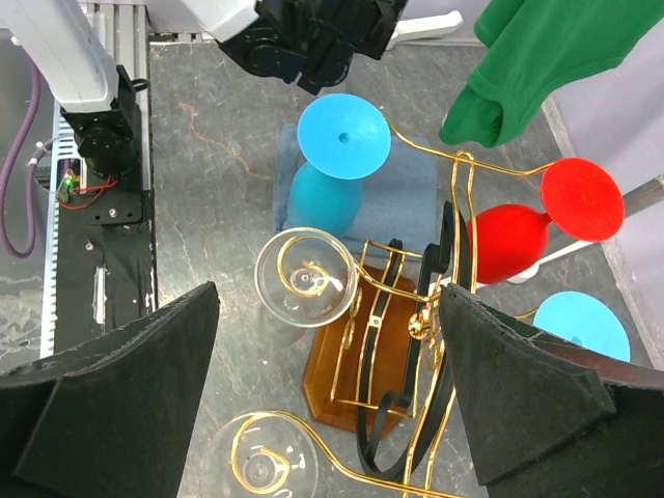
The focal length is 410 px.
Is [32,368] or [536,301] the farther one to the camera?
[536,301]

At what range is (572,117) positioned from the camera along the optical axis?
28.49 inches

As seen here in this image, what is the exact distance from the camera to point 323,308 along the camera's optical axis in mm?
271

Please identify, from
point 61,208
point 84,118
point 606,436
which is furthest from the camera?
point 61,208

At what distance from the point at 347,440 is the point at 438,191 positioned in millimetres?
395

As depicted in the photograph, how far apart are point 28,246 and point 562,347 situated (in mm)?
601

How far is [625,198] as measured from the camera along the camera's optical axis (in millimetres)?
430

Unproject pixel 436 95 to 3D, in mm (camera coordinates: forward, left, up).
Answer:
(731, -189, 280)

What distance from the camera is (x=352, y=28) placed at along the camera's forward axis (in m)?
0.39

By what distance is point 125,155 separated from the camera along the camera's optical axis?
0.52 metres

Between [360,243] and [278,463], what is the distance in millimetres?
364

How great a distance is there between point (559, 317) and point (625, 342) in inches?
1.97

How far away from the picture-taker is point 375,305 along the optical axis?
51.4 centimetres

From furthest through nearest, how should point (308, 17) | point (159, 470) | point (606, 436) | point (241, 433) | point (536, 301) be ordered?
point (536, 301)
point (308, 17)
point (241, 433)
point (159, 470)
point (606, 436)

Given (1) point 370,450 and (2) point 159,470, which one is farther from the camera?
(1) point 370,450

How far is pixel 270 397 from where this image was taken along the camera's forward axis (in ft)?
1.62

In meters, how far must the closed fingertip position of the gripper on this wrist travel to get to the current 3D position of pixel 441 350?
0.15

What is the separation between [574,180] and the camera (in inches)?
13.12

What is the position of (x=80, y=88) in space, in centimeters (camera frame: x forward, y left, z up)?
(40.6, 25.5, 16.4)

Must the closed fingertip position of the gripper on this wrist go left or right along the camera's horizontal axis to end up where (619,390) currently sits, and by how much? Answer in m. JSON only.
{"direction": "right", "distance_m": 0.043}

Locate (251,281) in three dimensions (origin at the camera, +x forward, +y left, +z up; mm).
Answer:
(544, 107, -42)

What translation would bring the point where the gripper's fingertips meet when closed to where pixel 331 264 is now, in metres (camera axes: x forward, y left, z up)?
(0.133, -0.002, 0.007)

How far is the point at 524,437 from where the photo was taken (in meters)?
0.08

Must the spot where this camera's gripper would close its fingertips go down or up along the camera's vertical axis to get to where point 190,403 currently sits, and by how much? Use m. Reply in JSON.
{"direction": "down", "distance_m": 0.028}

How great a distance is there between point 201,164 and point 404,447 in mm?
476

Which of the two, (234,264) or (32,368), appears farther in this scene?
(234,264)

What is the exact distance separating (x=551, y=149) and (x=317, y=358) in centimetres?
57.3
